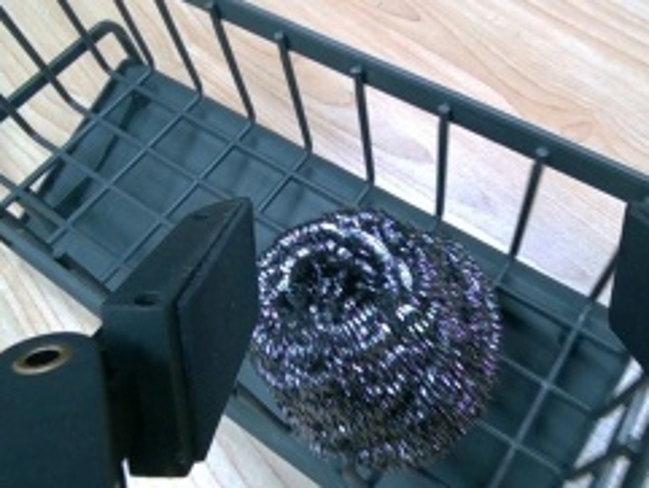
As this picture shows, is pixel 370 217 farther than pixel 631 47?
No

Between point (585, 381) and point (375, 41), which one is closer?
point (585, 381)

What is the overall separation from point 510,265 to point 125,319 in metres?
0.143

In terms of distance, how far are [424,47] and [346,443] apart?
0.729 feet

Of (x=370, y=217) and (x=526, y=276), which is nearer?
(x=370, y=217)

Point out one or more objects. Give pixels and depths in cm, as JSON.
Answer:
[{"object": "rack", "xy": [141, 152], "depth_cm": 23.3}, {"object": "scouring ball", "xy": [378, 332], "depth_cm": 11.9}]

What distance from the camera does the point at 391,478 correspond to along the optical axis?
0.590 feet

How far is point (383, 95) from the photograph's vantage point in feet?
0.912

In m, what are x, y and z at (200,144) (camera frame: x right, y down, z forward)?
(-0.048, -0.040, 0.237)

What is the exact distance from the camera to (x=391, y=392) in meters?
0.120

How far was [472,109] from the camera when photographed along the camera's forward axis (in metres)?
0.140

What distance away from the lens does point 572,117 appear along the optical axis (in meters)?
0.257

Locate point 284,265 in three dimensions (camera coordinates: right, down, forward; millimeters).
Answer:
(-9, 5, 133)

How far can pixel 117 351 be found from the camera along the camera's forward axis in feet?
0.231

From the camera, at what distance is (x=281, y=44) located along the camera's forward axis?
0.167 metres

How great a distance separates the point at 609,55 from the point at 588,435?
192mm

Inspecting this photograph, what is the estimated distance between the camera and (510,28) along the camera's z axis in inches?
11.35

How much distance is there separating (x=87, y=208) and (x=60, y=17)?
6.48 inches
